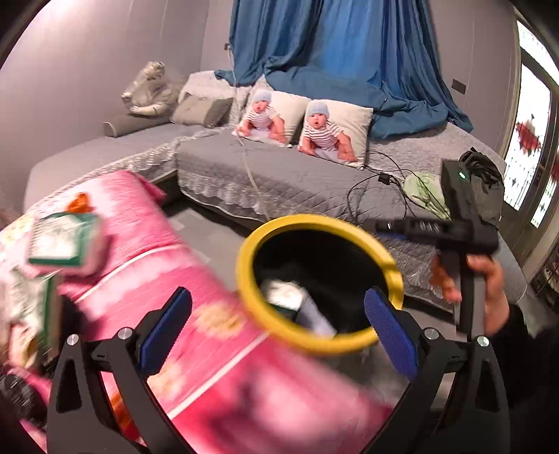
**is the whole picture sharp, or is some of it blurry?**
some of it is blurry, especially the tabletop in the foreground.

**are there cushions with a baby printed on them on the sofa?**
yes, two cushions on the sofa show a baby in a striped top.

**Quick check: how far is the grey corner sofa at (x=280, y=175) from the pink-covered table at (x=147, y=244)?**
The pink-covered table at (x=147, y=244) lies at a distance from the grey corner sofa at (x=280, y=175) of about 65.6 cm.

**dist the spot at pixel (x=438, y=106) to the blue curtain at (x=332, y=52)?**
Measured in 3D, the distance from the spot at pixel (x=438, y=106) to the blue curtain at (x=332, y=52) is 85.9 cm.

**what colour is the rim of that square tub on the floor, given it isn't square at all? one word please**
yellow

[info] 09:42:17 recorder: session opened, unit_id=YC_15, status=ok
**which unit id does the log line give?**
the log line gives the unit id as YC_15.

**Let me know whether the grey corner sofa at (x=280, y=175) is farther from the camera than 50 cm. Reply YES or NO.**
YES

